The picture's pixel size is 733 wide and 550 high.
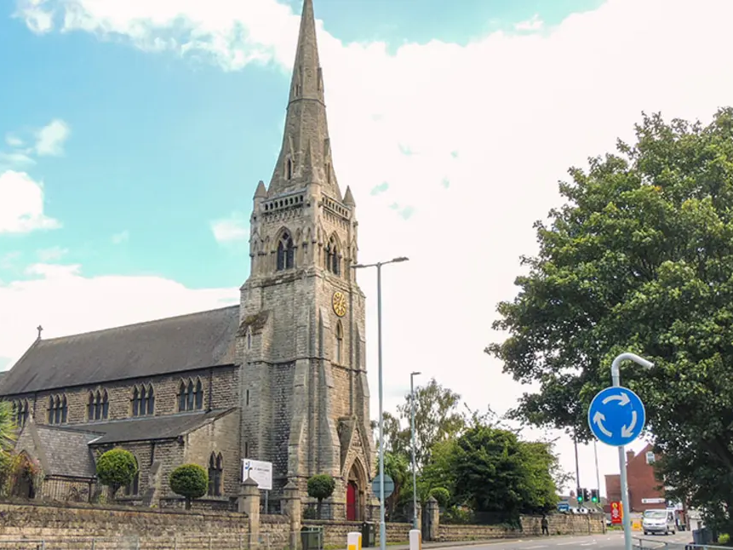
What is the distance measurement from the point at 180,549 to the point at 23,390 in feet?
112

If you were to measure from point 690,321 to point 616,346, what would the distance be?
2174 mm

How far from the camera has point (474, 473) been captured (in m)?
50.3

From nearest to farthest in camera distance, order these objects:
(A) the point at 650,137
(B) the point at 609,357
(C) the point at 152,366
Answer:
(B) the point at 609,357 → (A) the point at 650,137 → (C) the point at 152,366

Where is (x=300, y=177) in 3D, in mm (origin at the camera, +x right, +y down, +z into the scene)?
(-4215, -6249, 51026)

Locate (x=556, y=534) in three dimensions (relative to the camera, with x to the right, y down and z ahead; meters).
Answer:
(13.51, 18.49, 57.51)

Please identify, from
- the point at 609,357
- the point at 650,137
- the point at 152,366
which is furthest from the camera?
the point at 152,366

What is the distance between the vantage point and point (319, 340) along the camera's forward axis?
46208mm

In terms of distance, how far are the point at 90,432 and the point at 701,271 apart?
3665 centimetres

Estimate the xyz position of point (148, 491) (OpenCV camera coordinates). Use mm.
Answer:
(-11528, 11458, 41746)

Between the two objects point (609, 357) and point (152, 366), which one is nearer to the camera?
point (609, 357)

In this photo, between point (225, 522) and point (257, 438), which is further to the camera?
point (257, 438)

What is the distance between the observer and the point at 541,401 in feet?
88.9

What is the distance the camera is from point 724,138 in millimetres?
26138

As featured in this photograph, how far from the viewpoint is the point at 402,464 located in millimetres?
54709

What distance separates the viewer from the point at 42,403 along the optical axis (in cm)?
5545

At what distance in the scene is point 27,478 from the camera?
39116mm

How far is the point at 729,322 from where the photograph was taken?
22974 mm

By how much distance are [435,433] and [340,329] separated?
85.3ft

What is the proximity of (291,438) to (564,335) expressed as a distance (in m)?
21.3

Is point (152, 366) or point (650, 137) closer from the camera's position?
point (650, 137)

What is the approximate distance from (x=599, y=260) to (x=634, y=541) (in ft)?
70.7

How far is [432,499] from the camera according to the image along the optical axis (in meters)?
44.3
